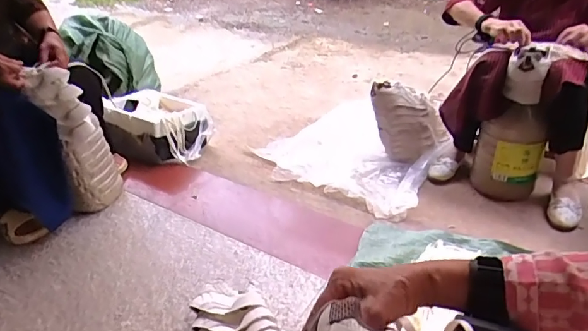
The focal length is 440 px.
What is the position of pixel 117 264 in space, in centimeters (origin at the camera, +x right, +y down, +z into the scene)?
(-50.1, 28.2, 125.9)

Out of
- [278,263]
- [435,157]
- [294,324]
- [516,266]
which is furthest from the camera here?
[435,157]

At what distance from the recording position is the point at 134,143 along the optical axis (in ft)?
5.526

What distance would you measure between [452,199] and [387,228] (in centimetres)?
33.5

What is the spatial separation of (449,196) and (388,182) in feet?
0.707

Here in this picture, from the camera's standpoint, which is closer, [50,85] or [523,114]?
[50,85]

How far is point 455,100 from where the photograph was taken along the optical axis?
1.507 m

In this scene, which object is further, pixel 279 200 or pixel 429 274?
pixel 279 200

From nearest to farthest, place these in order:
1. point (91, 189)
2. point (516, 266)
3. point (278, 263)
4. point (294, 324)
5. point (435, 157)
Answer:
point (516, 266) < point (294, 324) < point (278, 263) < point (91, 189) < point (435, 157)

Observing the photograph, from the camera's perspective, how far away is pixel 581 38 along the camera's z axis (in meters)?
1.315

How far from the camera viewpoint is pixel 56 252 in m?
1.306

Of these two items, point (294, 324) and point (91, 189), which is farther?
point (91, 189)

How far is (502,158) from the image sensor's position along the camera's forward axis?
1489 millimetres

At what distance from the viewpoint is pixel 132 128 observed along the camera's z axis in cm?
166.8

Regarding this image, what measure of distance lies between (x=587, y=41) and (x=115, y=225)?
1.536 meters

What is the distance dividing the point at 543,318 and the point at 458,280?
3.00 inches

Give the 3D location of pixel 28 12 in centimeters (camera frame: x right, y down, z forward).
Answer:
(-84.0, -48.3, 140.1)

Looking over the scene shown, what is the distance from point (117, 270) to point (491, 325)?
1088 mm

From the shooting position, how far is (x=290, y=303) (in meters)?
1.090

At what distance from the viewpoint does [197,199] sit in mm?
1475

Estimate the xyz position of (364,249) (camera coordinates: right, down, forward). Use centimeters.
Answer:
(19.3, 22.9, 121.7)

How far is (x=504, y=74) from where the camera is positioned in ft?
4.777

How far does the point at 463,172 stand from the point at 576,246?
1.912ft
